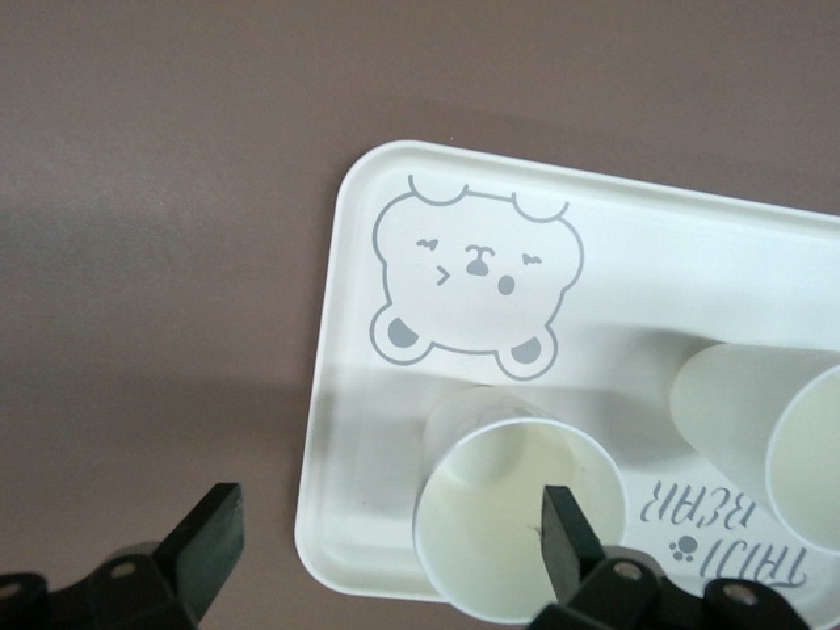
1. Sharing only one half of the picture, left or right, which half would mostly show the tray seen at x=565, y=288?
right
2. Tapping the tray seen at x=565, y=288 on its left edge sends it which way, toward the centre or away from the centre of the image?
away from the centre
